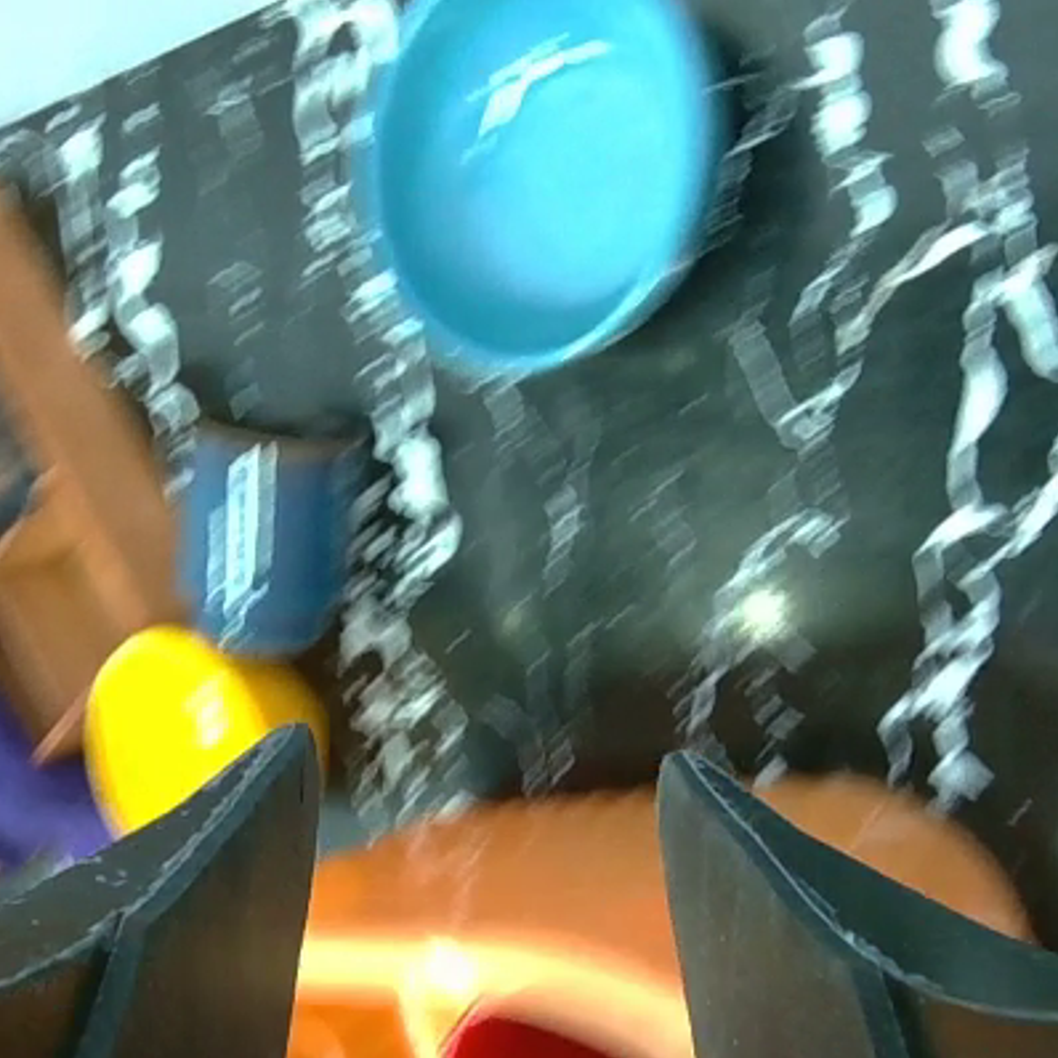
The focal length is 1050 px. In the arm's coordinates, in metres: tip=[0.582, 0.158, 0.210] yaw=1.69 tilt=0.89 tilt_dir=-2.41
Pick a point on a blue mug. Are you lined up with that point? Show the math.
Blue mug: pixel (269, 495)
Spot straight below the gripper: (869, 598)
Gap right in the picture ≈ -0.190 m
Gap up in the picture ≈ 0.029 m
Picture right, in the arm's axes = (cos(yaw), sin(yaw)) = (cos(1.69), sin(1.69)) = (-0.119, 0.993)
Picture up, in the arm's axes = (-sin(yaw), cos(yaw)) = (-0.993, -0.119)
Move = gap right × picture right + gap up × picture up = -0.190 × (-0.119, 0.993) + 0.029 × (-0.993, -0.119) = (-0.006, -0.192) m
New position = tip + move = (0.582, 0.158) + (-0.006, -0.192) = (0.576, -0.034) m
Distance to move = √((-0.006)² + (-0.192)²) = 0.192 m
Lined up (within 0.02 m)? 0.192 ≥ 0.02, so no
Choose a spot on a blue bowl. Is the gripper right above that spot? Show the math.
Blue bowl: pixel (540, 155)
Spot straight below the gripper: (869, 598)
Gap right in the picture ≈ -0.102 m
Gap up in the picture ≈ 0.134 m
Picture right, in the arm's axes = (cos(yaw), sin(yaw)) = (cos(1.69), sin(1.69)) = (-0.119, 0.993)
Picture up, in the arm's axes = (-sin(yaw), cos(yaw)) = (-0.993, -0.119)
Move = gap right × picture right + gap up × picture up = -0.102 × (-0.119, 0.993) + 0.134 × (-0.993, -0.119) = (-0.121, -0.117) m
New position = tip + move = (0.582, 0.158) + (-0.121, -0.117) = (0.461, 0.041) m
Distance to move = √((-0.121)² + (-0.117)²) = 0.168 m
Lined up (within 0.02 m)? 0.168 ≥ 0.02, so no
